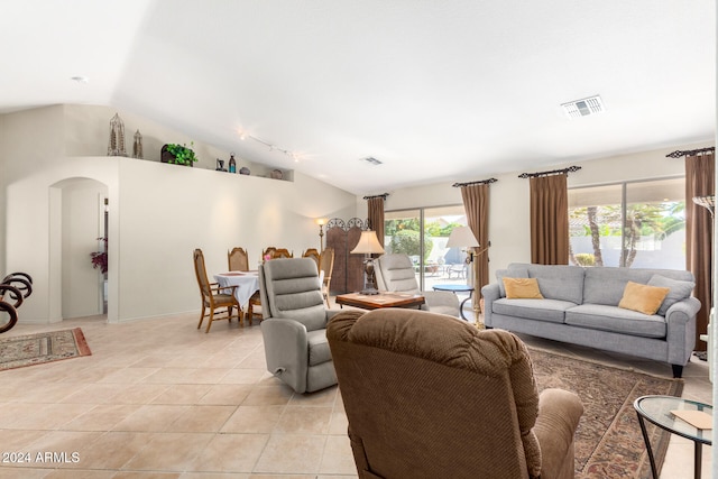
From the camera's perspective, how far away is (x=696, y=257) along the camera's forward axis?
379 cm

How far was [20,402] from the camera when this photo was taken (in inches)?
100

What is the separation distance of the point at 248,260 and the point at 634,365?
18.3 feet

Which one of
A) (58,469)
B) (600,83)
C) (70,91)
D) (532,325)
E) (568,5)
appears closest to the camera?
(58,469)

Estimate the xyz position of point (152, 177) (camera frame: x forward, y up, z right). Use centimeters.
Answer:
(539, 97, -325)

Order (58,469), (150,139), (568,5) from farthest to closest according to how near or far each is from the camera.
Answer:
(150,139) → (568,5) → (58,469)

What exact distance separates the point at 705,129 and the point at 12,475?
620cm

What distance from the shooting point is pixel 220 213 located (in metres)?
6.14

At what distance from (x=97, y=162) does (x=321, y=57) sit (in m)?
3.92

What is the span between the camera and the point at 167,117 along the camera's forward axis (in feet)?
18.1

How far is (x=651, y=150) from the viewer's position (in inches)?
167

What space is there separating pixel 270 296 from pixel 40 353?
110 inches

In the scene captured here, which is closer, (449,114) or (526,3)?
(526,3)

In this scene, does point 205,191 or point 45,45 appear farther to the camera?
point 205,191

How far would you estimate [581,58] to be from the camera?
9.09 feet

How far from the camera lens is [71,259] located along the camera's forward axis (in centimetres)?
551

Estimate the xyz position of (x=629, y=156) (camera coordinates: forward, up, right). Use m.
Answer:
(4.41, 1.06, 3.48)

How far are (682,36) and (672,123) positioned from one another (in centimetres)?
151

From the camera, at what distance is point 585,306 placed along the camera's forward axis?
371 cm

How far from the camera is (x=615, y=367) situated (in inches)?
127

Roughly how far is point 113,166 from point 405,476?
5731 millimetres

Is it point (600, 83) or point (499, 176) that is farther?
point (499, 176)

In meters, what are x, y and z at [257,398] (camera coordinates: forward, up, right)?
(2.61, -1.21, -0.77)
